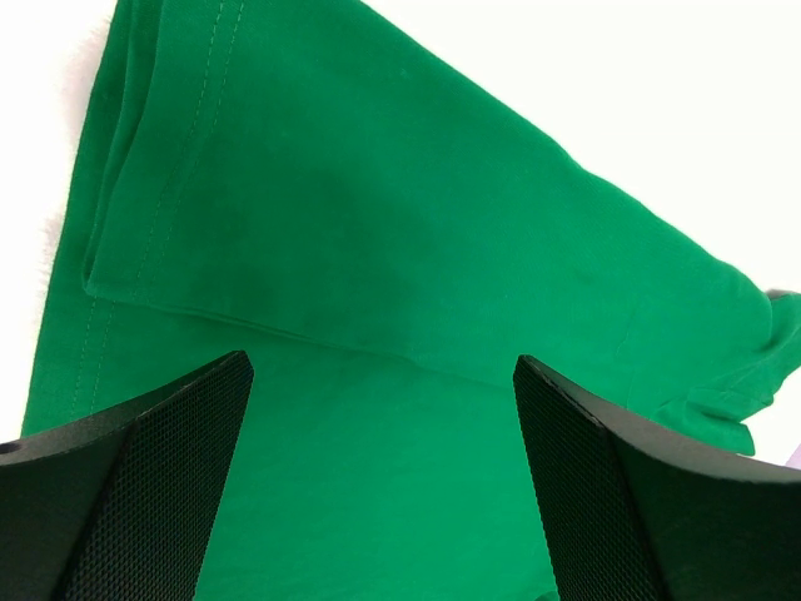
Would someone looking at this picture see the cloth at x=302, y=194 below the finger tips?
No.
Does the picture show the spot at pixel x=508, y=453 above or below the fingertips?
The spot at pixel x=508, y=453 appears below the fingertips in the picture.
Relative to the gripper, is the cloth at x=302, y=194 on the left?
yes
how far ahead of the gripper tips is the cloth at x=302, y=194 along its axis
The cloth at x=302, y=194 is 7 cm ahead.
